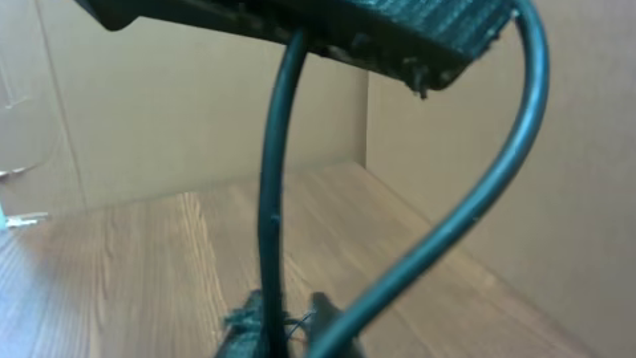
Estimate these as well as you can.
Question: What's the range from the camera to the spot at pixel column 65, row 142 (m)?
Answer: 0.81 m or so.

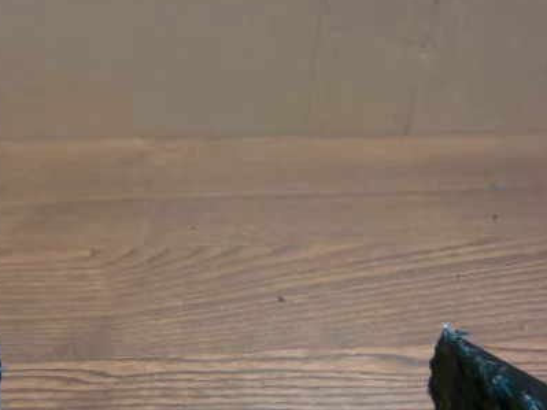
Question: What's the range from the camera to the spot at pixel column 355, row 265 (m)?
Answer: 0.40 m or so.

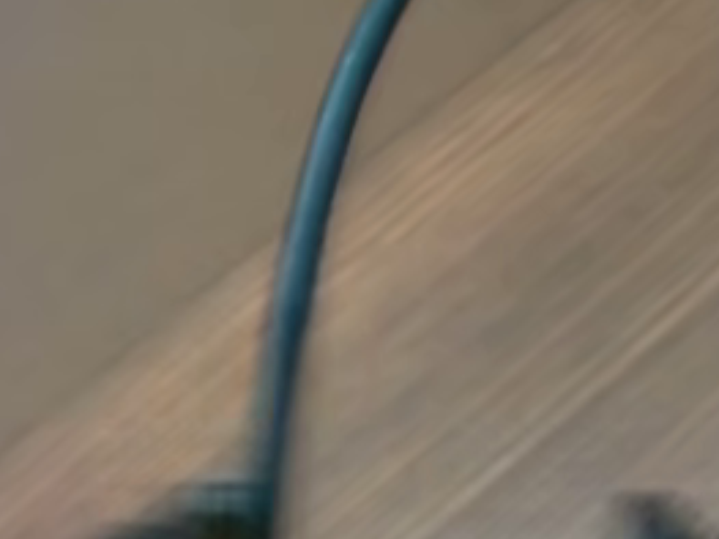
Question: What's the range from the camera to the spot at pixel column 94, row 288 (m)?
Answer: 0.38 m or so.

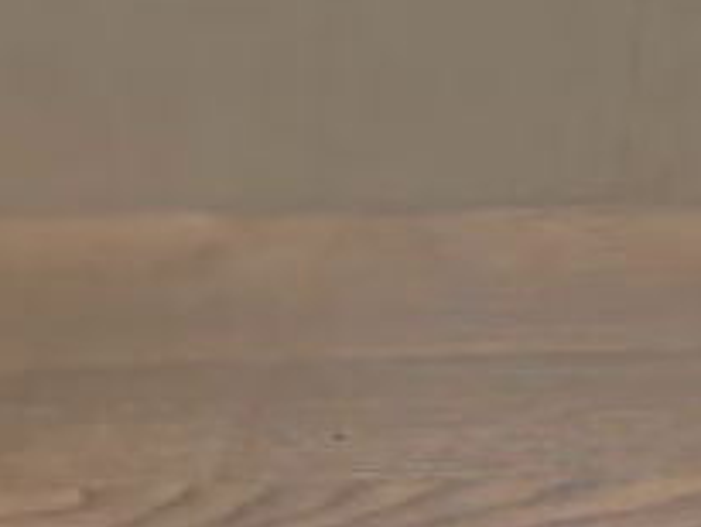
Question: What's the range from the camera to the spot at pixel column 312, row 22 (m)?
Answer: 0.59 m or so.

